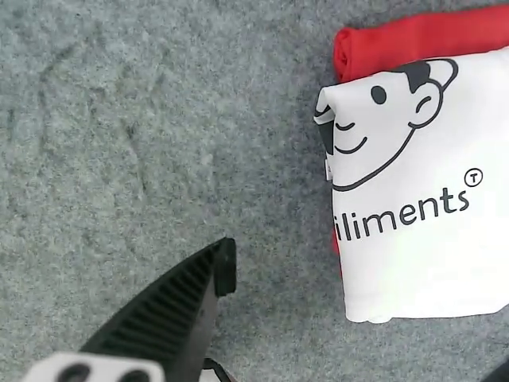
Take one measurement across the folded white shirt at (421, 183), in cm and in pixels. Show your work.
True span ≈ 16.6 cm
Edge pixels: (409, 63), (435, 317)
Apparent span = √((435 - 409)² + (317 - 63)²) = 255 px
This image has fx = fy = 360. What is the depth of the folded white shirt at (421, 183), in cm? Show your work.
Distance = focal length · true span / apparent span = 360 · 16.6 / 255 = 23.4 cm
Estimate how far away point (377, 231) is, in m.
0.23
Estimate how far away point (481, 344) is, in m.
0.29
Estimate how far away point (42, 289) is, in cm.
25.6
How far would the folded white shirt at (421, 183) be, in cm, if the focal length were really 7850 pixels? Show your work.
Distance = focal length · true span / apparent span = 7850 · 16.6 / 255 = 511.0 cm
